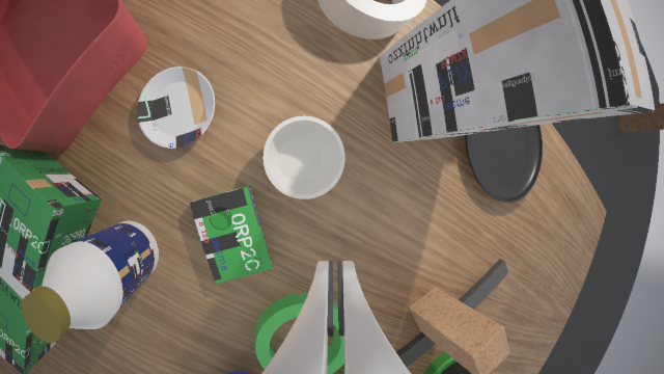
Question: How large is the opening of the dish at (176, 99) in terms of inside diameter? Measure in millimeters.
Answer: 76

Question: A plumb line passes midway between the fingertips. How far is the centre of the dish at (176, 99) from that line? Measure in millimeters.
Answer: 141

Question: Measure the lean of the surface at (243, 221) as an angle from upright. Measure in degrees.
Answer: 90

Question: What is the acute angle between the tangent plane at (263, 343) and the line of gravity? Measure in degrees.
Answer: 90

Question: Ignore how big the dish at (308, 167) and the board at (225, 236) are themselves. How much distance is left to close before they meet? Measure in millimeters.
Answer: 20

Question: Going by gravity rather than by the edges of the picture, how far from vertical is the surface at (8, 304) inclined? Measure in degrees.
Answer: 90

